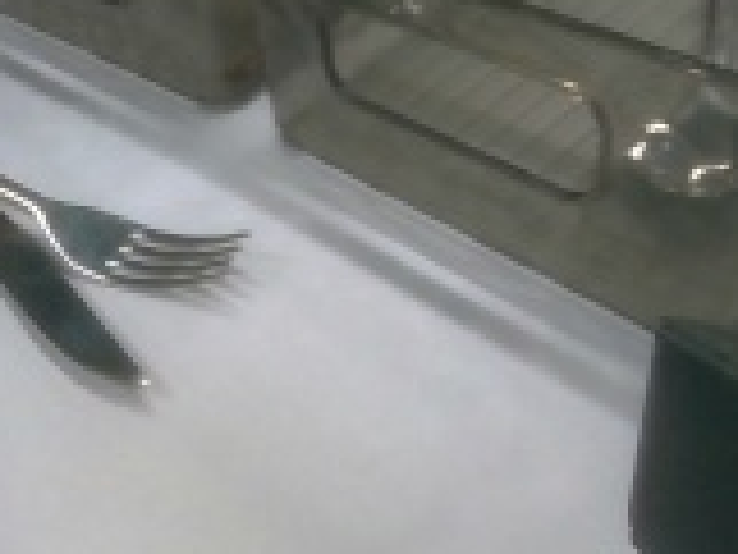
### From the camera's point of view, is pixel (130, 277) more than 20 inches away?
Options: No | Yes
No

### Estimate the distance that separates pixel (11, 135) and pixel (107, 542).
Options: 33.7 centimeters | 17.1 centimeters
17.1 centimeters

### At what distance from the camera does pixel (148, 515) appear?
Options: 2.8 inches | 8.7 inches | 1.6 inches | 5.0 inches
8.7 inches

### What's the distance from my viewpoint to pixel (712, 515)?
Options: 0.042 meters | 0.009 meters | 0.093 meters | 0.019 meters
0.093 meters

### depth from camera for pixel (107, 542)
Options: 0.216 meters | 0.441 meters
0.216 meters

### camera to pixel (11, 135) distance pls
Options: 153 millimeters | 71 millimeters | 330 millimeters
330 millimeters

